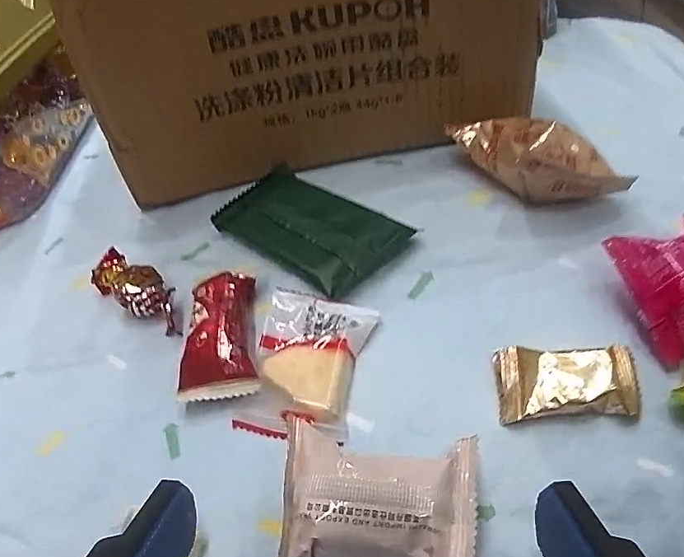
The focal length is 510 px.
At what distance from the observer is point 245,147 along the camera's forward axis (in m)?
0.26

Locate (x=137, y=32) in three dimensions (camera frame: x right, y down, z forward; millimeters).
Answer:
(-92, -115, 199)

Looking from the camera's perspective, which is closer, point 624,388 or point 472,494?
point 472,494

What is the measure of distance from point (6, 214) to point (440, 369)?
0.31 meters

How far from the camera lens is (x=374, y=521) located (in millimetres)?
126

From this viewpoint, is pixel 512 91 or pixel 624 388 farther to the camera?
pixel 512 91

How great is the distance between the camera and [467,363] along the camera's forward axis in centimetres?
18.4

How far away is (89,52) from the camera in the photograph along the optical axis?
20.0cm

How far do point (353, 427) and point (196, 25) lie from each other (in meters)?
0.18

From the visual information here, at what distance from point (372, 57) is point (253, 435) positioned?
18.0cm

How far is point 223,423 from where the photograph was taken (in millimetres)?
182

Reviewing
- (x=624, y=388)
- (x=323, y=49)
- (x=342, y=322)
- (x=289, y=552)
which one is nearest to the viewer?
(x=289, y=552)

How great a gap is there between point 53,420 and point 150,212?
131mm

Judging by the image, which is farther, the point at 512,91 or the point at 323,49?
the point at 512,91

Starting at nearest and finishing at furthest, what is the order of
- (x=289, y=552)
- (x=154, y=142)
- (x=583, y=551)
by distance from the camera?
1. (x=583, y=551)
2. (x=289, y=552)
3. (x=154, y=142)

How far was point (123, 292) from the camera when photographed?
8.49 inches

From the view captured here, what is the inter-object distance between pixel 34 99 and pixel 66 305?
0.597 ft

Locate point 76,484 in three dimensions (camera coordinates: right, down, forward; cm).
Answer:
(-10.8, 7.8, 17.1)

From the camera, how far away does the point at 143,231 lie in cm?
26.8

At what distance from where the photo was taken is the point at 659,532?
12.7 cm

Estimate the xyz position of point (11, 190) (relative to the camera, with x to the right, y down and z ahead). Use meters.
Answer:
(-0.230, -0.069, 0.297)

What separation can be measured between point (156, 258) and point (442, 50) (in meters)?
0.18

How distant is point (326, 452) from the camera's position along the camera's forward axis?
0.14 metres
